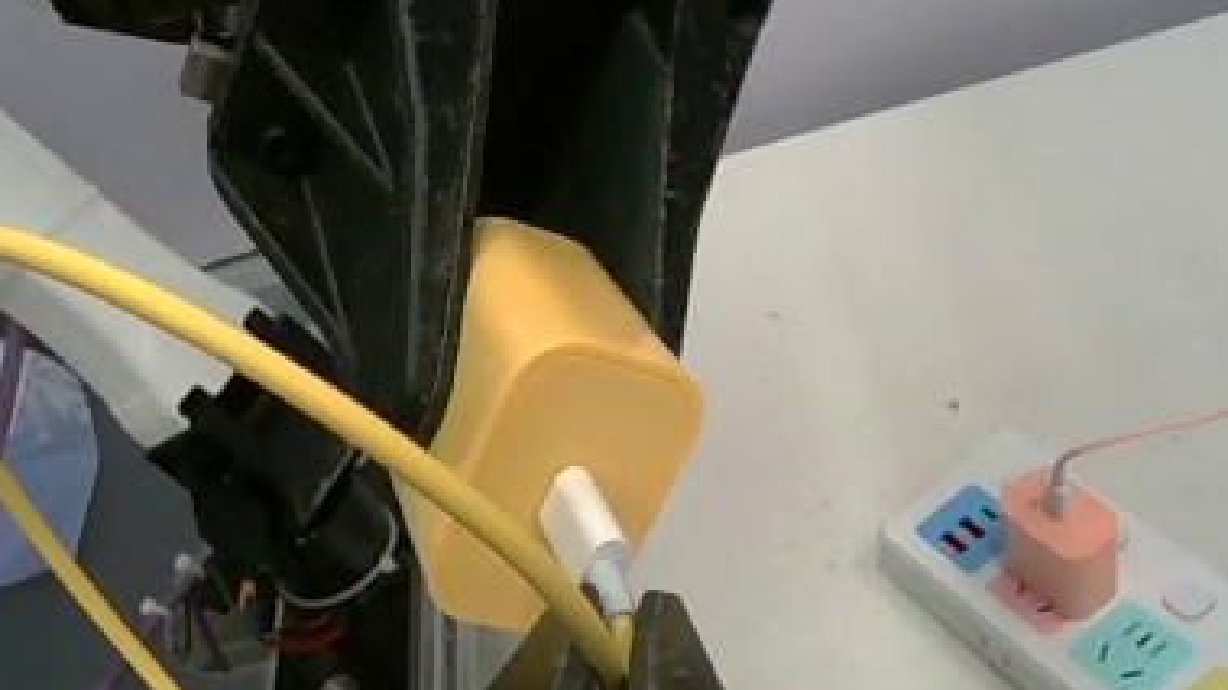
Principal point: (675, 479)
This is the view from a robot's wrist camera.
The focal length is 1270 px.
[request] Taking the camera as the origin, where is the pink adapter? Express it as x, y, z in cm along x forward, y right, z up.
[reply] (46.0, 13.9, -2.3)
